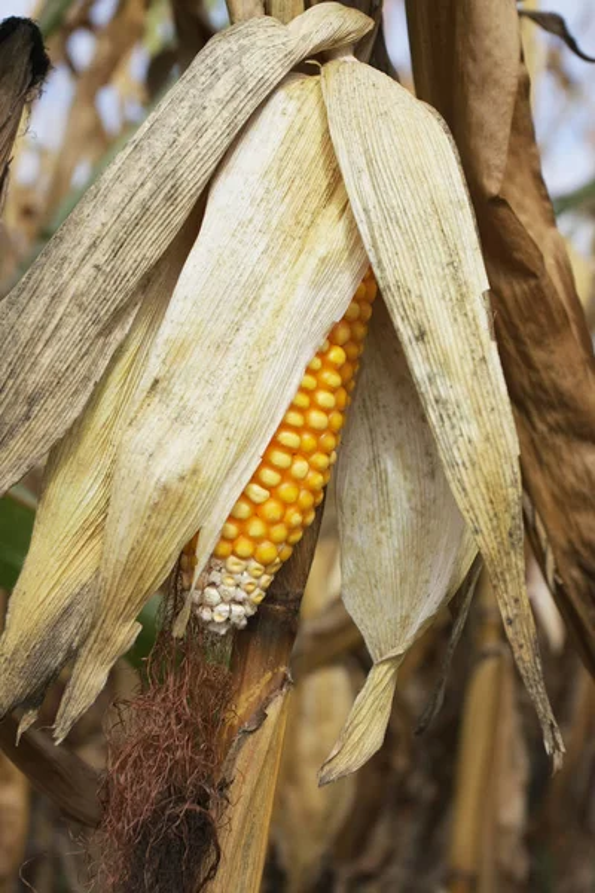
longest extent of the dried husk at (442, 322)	251 millimeters
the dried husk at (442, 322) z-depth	541 millimeters
